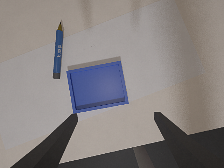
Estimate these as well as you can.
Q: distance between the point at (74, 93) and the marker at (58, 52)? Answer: 107 mm
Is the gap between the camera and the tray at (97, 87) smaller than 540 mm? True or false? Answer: true
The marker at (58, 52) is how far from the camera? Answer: 278 mm
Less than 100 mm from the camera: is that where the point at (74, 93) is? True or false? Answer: false
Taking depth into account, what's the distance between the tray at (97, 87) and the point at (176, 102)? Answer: 198 mm
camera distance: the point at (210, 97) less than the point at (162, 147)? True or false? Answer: true
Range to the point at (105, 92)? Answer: 283 mm
